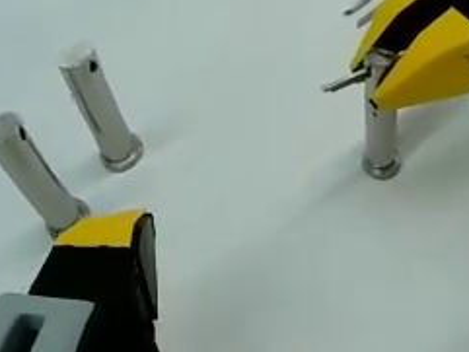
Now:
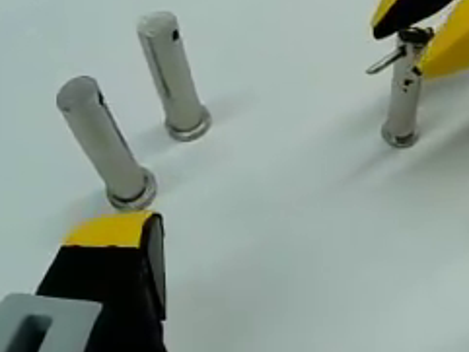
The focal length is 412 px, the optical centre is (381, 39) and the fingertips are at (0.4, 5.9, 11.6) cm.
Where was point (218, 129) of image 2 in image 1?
[153, 158]
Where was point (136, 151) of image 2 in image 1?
[68, 184]
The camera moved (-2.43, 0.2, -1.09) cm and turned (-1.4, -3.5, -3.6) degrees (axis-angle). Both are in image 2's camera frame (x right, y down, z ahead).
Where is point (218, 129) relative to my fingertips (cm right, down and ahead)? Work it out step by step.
Match in image 1: (153, 158)
Lens distortion: too large to triangulate
Depth by eye ≈ 20.0 cm
Right of the camera ≈ -8.5 cm
Down from the camera ≈ 4.7 cm
From the fingertips = (right, down, depth) − fingertips = (-8.5, 4.7, 20.0) − (0.4, 5.9, 11.6) = (-8.9, -1.2, 8.4) cm
Between the fingers? no
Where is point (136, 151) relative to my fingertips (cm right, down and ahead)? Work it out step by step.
Match in image 1: (68, 184)
Lens distortion: too large to triangulate
Depth by eye ≈ 18.0 cm
Right of the camera ≈ -12.7 cm
Down from the camera ≈ 5.8 cm
From the fingertips = (right, down, depth) − fingertips = (-12.7, 5.8, 18.0) − (0.4, 5.9, 11.6) = (-13.1, -0.1, 6.4) cm
Between the fingers? no
